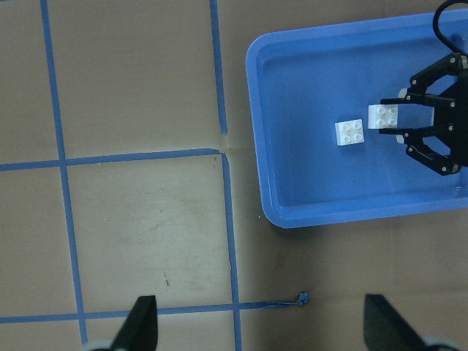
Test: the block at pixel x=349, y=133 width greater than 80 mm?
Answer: No.
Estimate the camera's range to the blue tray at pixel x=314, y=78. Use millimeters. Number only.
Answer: 482
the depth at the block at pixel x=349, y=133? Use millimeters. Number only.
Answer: 470
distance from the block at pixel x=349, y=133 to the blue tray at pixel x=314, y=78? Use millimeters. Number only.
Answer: 93
